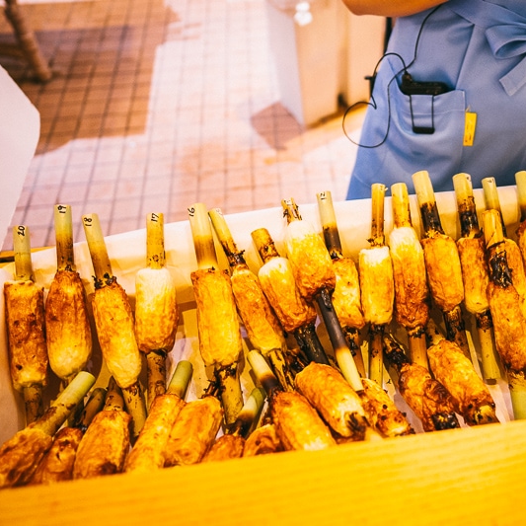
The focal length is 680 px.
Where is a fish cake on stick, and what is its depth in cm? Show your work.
Position in the image: (115, 325)
Endpoints: (88, 214), (137, 433)
Span in the image = √((137 - 88)² + (433 - 214)²) = 224 px
Physical span ≈ 19.5 cm
Distance = focal length × physical span / span in the image = 680 × 19.5 / 224 = 59.2 cm
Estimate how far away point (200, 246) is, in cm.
63.5
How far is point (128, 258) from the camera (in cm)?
64.9
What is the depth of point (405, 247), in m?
0.64
